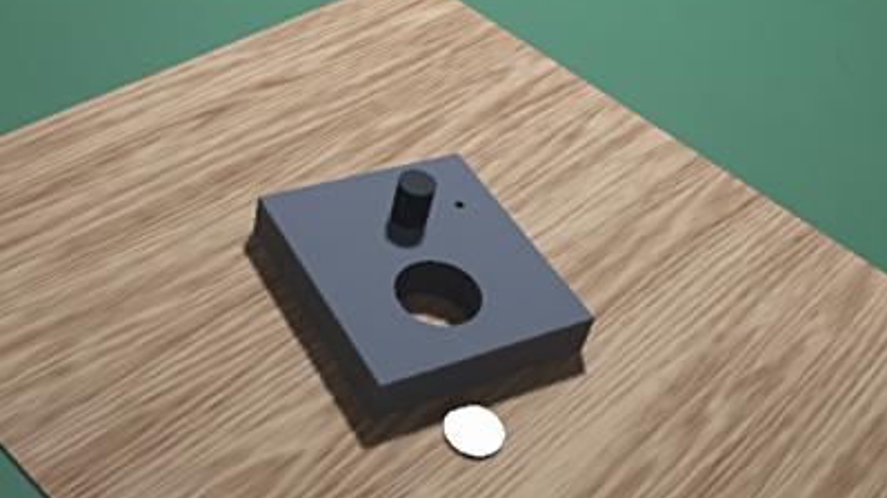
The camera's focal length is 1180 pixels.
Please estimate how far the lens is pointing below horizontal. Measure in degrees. Approx. 42°
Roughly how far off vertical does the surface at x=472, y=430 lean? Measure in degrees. Approx. 90°
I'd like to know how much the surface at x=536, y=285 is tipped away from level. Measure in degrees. Approx. 0°
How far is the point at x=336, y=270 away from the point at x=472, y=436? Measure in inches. Approx. 3 inches
